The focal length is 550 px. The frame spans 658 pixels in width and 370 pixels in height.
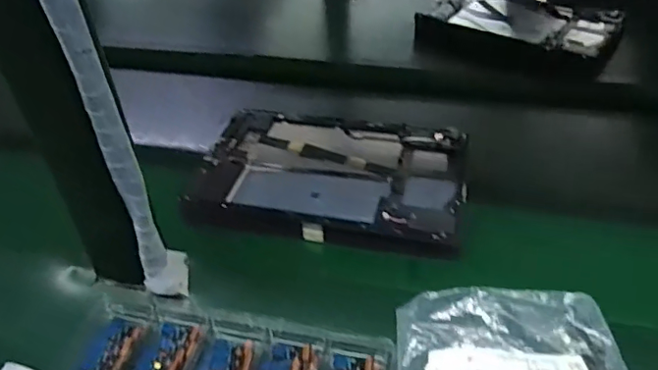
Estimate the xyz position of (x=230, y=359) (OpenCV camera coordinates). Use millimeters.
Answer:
(-65, 116, 365)

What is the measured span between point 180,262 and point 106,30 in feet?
3.16

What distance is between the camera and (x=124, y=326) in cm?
38.7

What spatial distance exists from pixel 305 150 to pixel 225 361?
0.706ft

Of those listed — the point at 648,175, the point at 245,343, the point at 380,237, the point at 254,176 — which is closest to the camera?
the point at 245,343

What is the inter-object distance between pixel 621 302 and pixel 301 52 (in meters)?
1.10

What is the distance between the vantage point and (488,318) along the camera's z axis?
1.163 feet

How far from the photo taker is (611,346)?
0.35m

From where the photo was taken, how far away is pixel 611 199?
1029 millimetres

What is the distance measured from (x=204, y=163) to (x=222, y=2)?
1.00m

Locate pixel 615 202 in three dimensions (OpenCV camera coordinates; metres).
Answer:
(0.537, 0.033, 1.027)

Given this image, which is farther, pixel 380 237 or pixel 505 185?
pixel 505 185

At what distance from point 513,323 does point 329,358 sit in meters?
0.12

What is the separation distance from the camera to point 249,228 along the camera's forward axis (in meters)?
0.45

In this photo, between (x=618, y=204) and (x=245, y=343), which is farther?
(x=618, y=204)

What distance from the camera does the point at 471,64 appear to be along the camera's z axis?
1004 millimetres

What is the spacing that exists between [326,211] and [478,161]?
2.290ft

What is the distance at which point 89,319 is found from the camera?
387 mm

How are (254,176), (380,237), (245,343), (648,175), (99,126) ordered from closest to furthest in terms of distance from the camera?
1. (99,126)
2. (245,343)
3. (380,237)
4. (254,176)
5. (648,175)

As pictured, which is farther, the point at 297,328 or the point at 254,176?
the point at 254,176

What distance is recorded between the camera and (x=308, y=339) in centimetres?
37.3

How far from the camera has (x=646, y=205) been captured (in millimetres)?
1005

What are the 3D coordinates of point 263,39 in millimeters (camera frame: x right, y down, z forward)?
(-175, -390, 1473)
